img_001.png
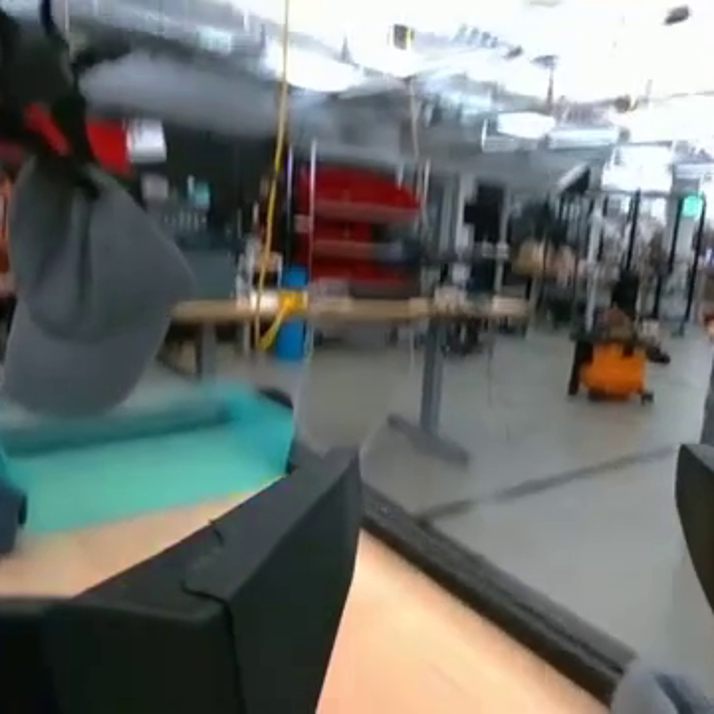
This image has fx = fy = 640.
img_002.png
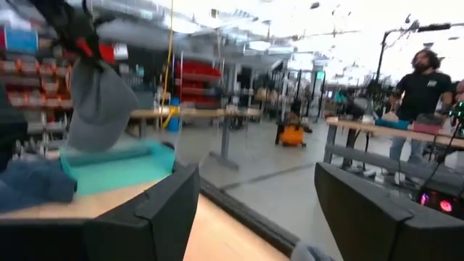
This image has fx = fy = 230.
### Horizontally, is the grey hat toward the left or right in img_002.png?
left

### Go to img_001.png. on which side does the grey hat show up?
left

